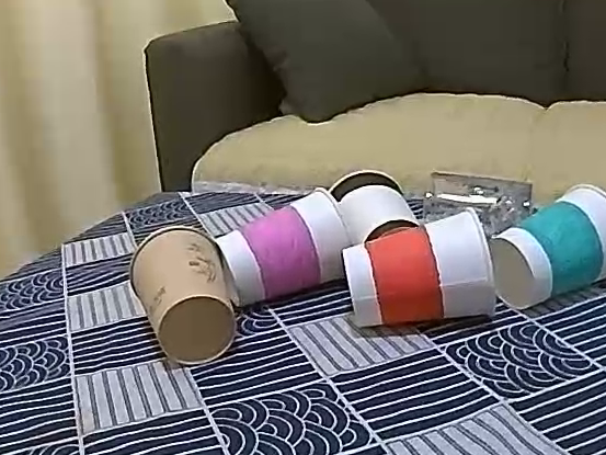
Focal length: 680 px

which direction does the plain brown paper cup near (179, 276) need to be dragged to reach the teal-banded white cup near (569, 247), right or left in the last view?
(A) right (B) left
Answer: A
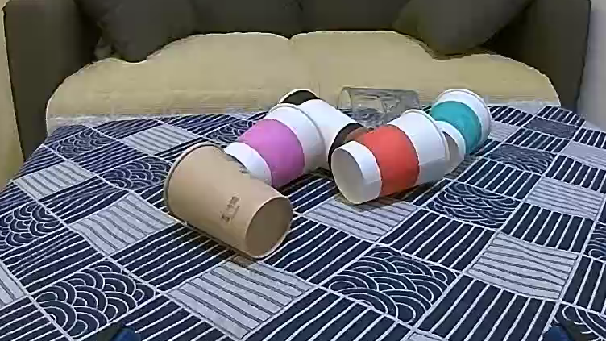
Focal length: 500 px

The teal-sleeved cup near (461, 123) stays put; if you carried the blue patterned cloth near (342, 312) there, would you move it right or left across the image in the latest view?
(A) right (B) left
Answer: A
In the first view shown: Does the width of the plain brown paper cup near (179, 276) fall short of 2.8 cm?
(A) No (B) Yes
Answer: A
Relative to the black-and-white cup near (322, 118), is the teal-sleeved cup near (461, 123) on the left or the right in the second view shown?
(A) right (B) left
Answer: A
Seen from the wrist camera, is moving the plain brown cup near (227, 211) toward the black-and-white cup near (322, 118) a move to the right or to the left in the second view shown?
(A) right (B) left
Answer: A
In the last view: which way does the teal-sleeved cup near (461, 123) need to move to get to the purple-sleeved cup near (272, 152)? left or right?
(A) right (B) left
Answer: B
